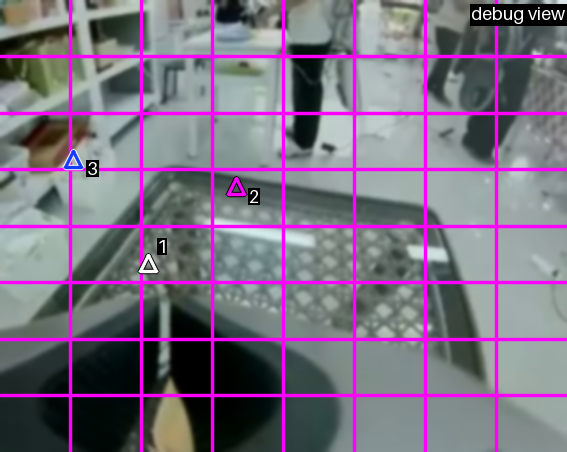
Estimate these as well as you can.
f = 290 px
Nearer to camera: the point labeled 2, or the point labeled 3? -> The point labeled 2.
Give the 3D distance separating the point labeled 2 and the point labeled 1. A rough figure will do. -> 10 in.
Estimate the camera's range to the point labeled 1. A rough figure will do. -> 18 in.
